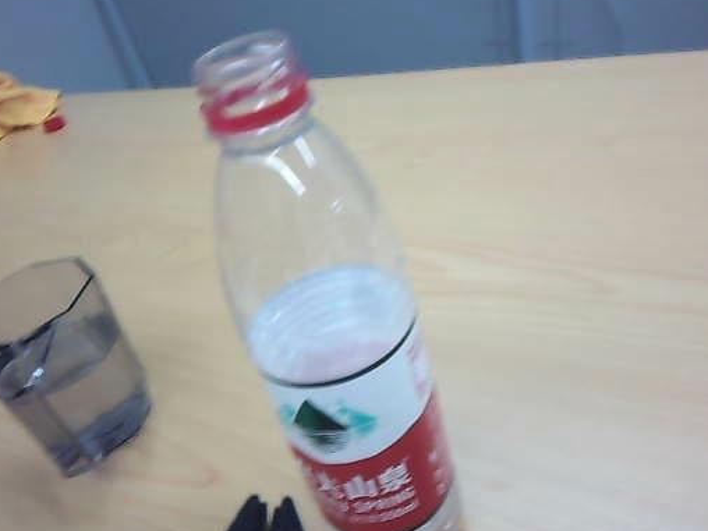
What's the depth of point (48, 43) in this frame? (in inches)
~94.7 in
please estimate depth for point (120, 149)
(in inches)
~32.7 in
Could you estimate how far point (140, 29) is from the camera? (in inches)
~100.2 in
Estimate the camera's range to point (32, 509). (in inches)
~14.3 in
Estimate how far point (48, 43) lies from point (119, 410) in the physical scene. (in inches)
~96.7 in
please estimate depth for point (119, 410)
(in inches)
~14.8 in
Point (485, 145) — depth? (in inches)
~23.2 in
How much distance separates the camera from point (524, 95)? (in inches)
~25.8 in
